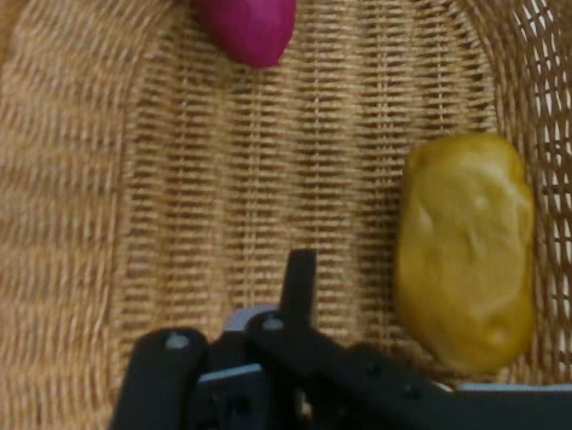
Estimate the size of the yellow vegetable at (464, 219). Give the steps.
Real span ≈ 9.0 cm
Endpoints: (464, 135), (464, 371)
Apparent span = 371 − 135 = 236 px
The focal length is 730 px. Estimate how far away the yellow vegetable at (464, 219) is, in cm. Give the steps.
Depth = focal length × real span / apparent span = 730 × 9.0 / 236 = 27.8 cm
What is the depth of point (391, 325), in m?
0.313
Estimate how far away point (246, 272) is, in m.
0.323
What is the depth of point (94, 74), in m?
0.338
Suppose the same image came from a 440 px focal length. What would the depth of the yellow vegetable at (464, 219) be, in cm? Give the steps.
Depth = focal length × real span / apparent span = 440 × 9.0 / 236 = 16.8 cm
